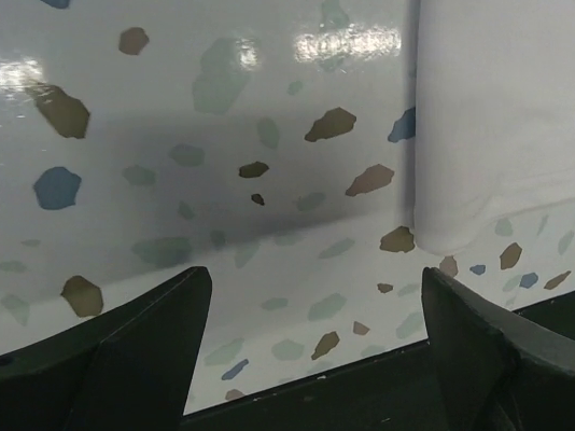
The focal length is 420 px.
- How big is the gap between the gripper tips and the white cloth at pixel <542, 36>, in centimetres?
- 12.4 cm, roughly.
